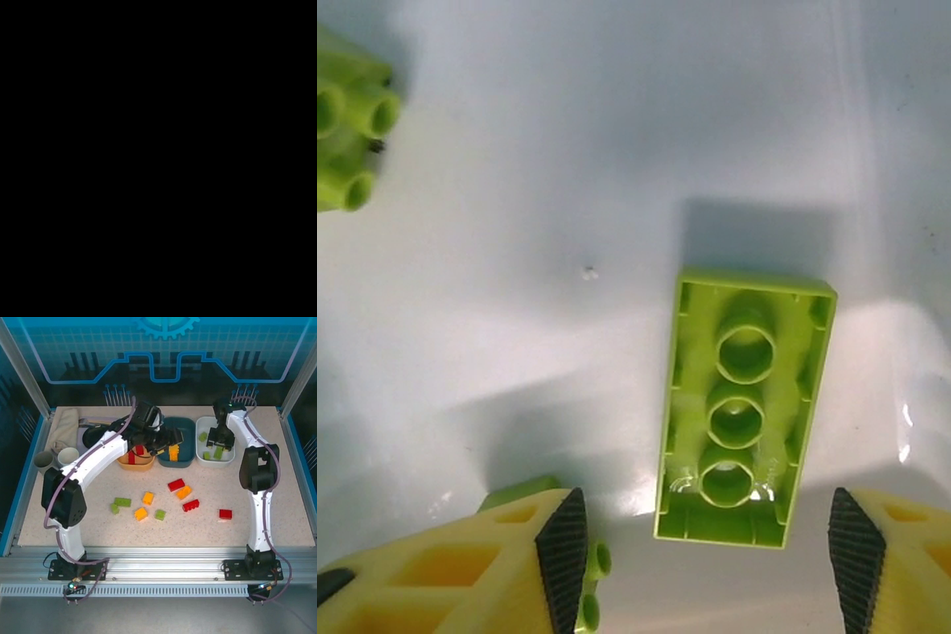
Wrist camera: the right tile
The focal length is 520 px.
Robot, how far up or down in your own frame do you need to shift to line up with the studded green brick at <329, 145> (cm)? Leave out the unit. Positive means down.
-6.0
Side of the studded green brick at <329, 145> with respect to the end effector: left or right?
left
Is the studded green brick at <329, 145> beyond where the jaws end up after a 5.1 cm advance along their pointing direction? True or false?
false
